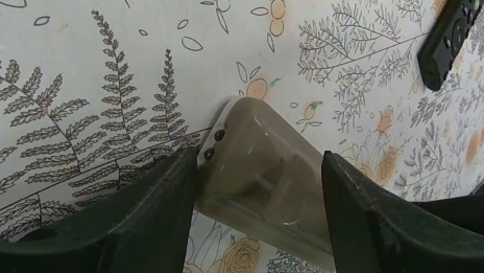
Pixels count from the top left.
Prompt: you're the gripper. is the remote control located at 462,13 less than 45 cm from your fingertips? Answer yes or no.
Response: yes

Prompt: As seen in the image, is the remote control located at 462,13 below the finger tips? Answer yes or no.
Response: no

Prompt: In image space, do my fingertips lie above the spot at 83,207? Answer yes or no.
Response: yes

